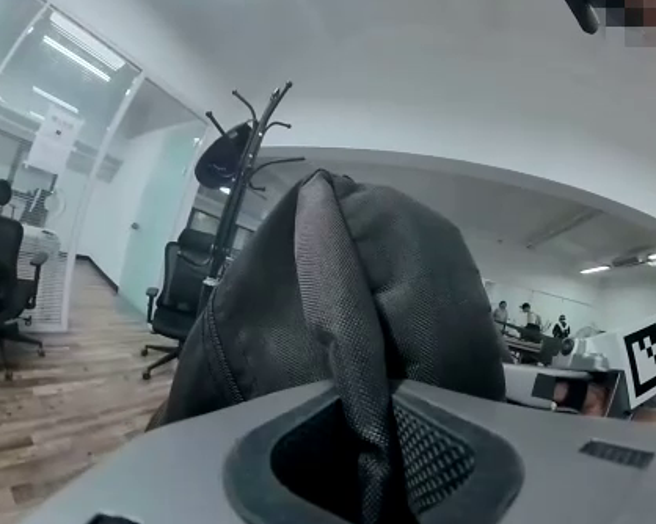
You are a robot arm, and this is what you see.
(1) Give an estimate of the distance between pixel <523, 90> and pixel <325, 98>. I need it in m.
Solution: It's about 1.739 m.
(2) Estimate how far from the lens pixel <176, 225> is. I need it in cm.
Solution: 224.5 cm.
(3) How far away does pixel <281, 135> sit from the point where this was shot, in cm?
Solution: I'd say 207.4 cm.
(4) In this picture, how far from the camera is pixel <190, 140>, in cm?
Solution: The depth is 215.9 cm.
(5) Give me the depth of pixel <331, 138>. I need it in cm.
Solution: The camera is 183.5 cm from pixel <331, 138>.
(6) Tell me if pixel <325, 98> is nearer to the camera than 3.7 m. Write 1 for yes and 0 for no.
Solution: 1
